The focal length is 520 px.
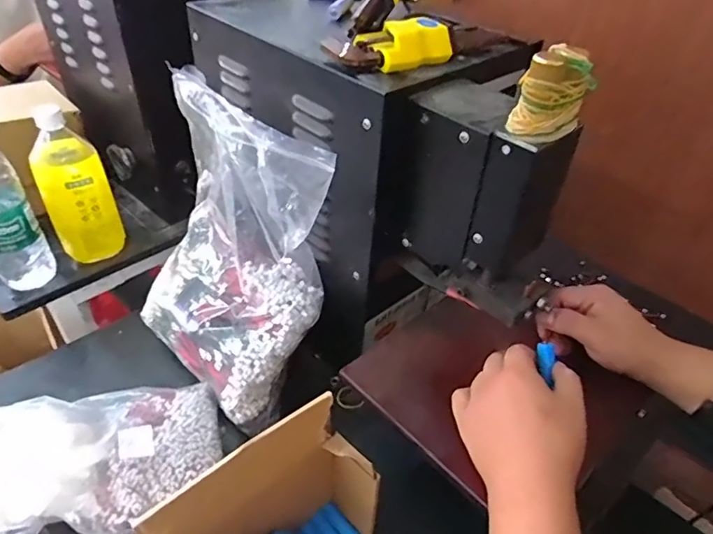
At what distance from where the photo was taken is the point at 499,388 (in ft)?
1.381

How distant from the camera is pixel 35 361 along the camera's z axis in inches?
25.37

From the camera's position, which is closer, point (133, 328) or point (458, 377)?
point (458, 377)

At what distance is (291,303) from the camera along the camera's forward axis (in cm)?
55.4

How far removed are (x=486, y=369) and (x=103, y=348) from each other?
0.489m

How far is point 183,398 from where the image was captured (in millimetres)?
565

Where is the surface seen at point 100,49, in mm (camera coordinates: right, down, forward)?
(-342, -291, 689)

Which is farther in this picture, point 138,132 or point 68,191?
point 138,132

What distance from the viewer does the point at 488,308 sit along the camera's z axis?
0.470m

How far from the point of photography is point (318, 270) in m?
0.566

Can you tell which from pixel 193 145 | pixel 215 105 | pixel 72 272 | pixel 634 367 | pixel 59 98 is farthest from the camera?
pixel 59 98

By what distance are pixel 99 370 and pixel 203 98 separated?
361 mm

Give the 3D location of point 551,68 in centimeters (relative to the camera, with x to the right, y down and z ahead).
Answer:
(12.9, -13.1, 34.0)

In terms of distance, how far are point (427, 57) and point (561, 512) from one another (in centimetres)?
36.3

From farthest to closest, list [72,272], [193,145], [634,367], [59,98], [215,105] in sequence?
1. [59,98]
2. [72,272]
3. [193,145]
4. [215,105]
5. [634,367]

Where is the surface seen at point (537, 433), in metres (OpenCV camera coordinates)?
(0.135, 0.125, 0.386)

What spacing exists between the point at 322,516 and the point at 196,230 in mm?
357

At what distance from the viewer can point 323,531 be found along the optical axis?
47.6 centimetres

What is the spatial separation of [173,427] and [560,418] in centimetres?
37.9

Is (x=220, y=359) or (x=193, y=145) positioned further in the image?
(x=193, y=145)

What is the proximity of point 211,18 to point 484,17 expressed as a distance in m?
0.870

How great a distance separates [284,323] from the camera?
0.547 m

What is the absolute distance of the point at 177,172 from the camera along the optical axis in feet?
2.585
